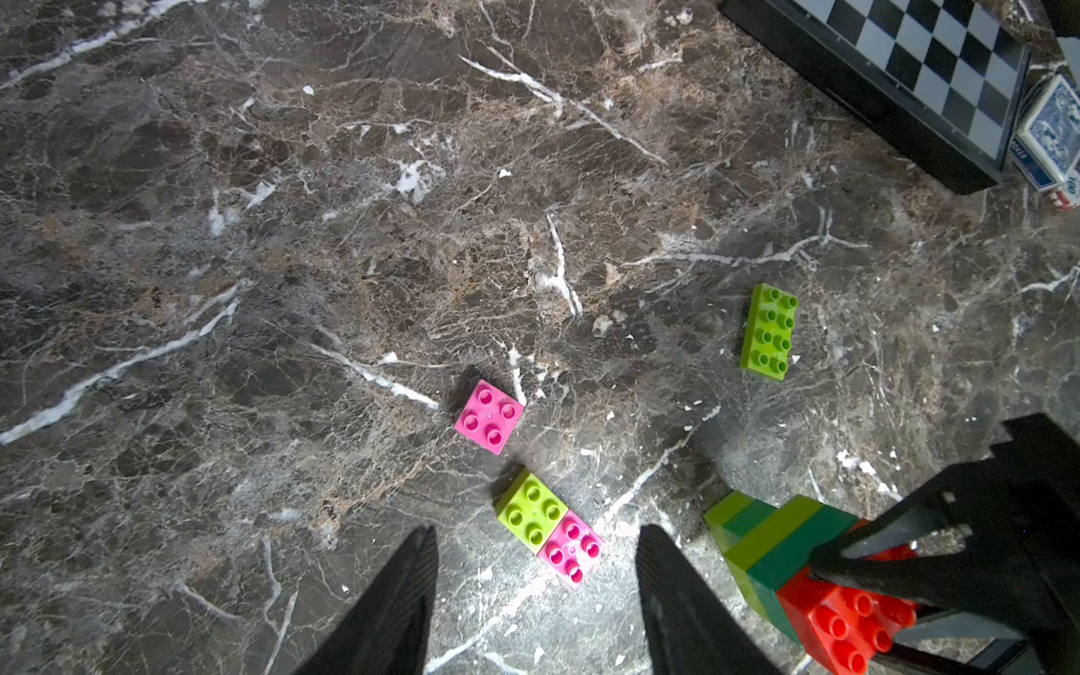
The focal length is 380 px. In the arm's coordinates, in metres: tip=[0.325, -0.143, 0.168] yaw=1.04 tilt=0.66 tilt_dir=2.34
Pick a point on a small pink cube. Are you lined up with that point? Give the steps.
Small pink cube: at (489, 418)
Where the gripper would land, going straight down: (482, 454)
Gap right in the image ~ 0.002 m
Gap up in the image ~ 0.022 m
Image right, in the arm's axes = (cos(yaw), sin(yaw)) = (cos(1.04), sin(1.04)) = (0.506, 0.862)
Image up, in the arm's axes = (-sin(yaw), cos(yaw)) = (-0.862, 0.506)
Move = gap right * image right + gap up * image up = 0.002 * (0.506, 0.862) + 0.022 * (-0.862, 0.506) = (-0.018, 0.013) m
Target = tip + move = (0.325, -0.143) + (-0.018, 0.013) = (0.307, -0.130) m
Distance to move = sqrt((-0.018)**2 + 0.013**2) = 0.022 m
Lined up (within 0.02 m)? 0.022 >= 0.02, so no
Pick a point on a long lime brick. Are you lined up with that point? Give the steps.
Long lime brick: at (793, 514)
Where the gripper would land, going straight down: (482, 454)
Gap right in the image ~ 0.180 m
Gap up in the image ~ -0.031 m
Image right, in the arm's axes = (cos(yaw), sin(yaw)) = (cos(1.04), sin(1.04)) = (0.506, 0.862)
Image up, in the arm's axes = (-sin(yaw), cos(yaw)) = (-0.862, 0.506)
Move = gap right * image right + gap up * image up = 0.180 * (0.506, 0.862) + (-0.031) * (-0.862, 0.506) = (0.118, 0.139) m
Target = tip + move = (0.325, -0.143) + (0.118, 0.139) = (0.443, -0.004) m
Distance to move = sqrt(0.118**2 + 0.139**2) = 0.182 m
Lined up (within 0.02 m)? 0.182 >= 0.02, so no
